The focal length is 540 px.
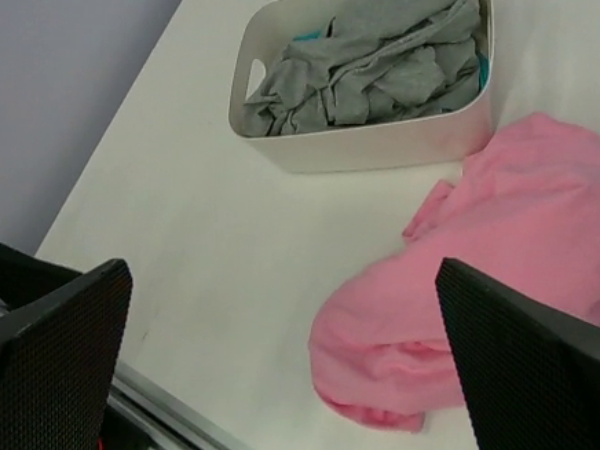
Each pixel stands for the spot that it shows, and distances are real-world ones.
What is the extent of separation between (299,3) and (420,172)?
259mm

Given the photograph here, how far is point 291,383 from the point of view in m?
0.601

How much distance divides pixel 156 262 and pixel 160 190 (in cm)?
11.2

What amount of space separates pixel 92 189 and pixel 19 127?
143 mm

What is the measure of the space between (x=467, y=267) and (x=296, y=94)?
1.600 ft

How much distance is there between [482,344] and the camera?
118 mm

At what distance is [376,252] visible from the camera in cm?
61.2

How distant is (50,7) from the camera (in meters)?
0.784

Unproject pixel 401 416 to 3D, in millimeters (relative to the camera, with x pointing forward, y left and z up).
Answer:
(521, -95, -181)

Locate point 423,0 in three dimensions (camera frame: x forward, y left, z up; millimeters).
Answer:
(583, -136, 247)

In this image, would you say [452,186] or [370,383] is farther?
[452,186]

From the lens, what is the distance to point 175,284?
715 mm

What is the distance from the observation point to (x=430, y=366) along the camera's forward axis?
1.657ft

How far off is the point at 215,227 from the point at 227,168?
0.088 meters

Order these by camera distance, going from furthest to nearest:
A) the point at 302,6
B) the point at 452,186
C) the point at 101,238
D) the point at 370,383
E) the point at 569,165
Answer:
1. the point at 101,238
2. the point at 302,6
3. the point at 452,186
4. the point at 370,383
5. the point at 569,165

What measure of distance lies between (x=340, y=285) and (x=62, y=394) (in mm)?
521

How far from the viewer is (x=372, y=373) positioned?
0.535m

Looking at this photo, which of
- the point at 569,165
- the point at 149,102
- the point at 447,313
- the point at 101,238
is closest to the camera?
the point at 447,313

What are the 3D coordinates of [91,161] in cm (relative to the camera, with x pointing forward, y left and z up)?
(87.9, 34.6, 10.5)

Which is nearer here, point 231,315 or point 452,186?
point 452,186

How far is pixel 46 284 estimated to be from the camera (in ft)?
1.235

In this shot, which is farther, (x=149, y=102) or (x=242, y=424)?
(x=149, y=102)

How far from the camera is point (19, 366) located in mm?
89
